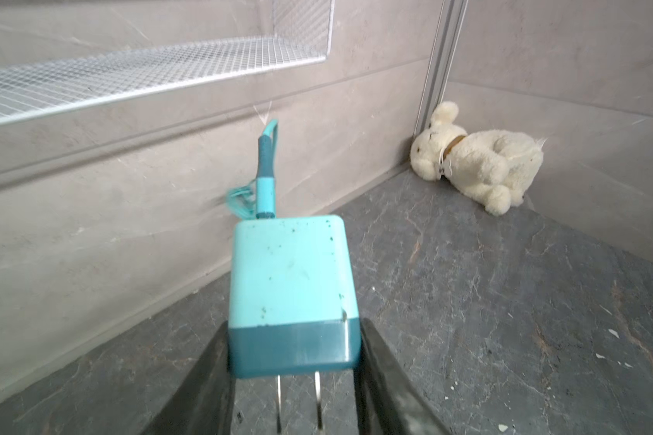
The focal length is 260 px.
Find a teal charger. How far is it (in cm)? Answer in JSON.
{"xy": [293, 317], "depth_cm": 7.8}
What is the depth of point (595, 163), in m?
0.460
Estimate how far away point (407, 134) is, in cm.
65.1
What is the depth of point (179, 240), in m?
0.378
